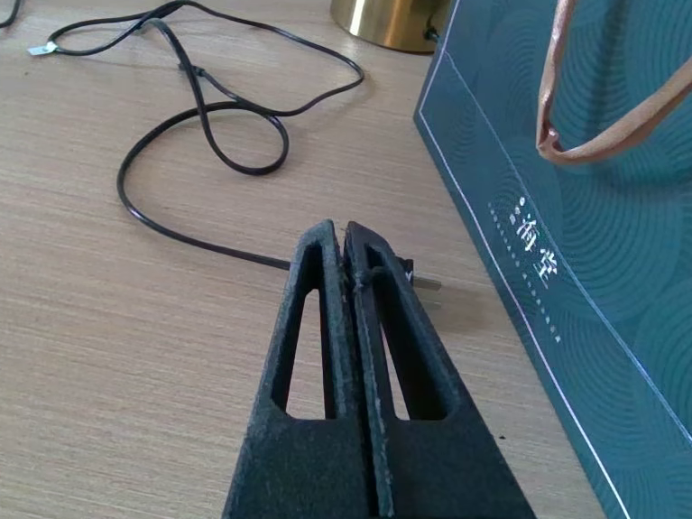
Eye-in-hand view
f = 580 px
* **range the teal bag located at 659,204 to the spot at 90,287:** 10 inches
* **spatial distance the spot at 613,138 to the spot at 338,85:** 11 inches
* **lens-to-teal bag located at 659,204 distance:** 9 inches
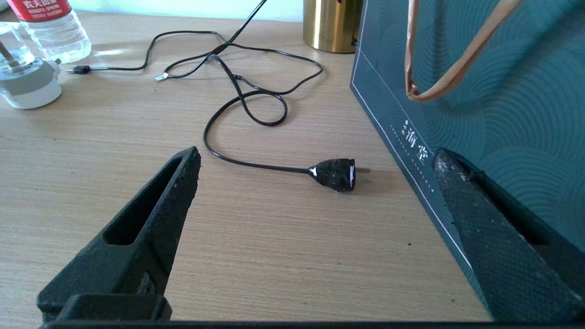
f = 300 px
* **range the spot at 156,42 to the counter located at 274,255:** 18 inches
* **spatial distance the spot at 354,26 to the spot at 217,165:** 12 inches
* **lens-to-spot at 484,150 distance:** 8 inches
